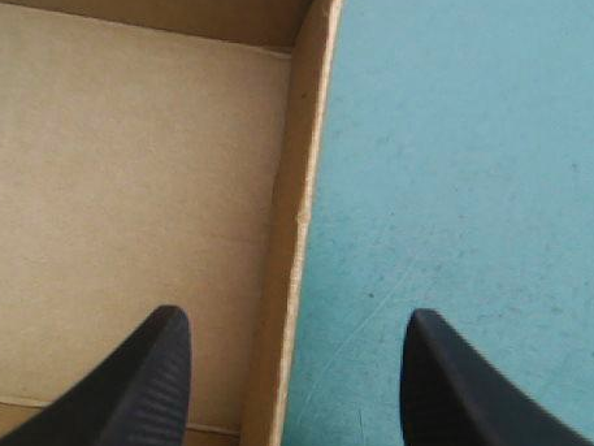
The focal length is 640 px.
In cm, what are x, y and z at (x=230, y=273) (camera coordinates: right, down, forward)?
(-3.0, 2.3, 29.2)

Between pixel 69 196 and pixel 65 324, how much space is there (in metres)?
0.056

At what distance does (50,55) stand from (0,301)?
113 millimetres

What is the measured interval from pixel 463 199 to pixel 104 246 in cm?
16.7

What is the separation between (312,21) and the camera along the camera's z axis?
237 millimetres

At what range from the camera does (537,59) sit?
31.1cm

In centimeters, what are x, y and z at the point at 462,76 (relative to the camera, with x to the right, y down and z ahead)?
(8.0, -7.1, 30.8)

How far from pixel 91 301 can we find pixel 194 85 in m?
0.108

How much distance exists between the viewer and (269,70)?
0.300 m

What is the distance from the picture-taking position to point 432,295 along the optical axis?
0.300 meters

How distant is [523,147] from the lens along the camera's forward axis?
30.7 centimetres

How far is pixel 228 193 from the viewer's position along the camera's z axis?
29.5 cm

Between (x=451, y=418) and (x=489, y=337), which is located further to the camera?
(x=489, y=337)

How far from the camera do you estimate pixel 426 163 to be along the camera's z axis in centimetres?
30.4

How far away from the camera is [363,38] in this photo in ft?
1.002

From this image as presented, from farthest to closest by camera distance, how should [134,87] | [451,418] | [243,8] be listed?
[134,87] > [243,8] > [451,418]

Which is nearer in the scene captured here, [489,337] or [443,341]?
[443,341]
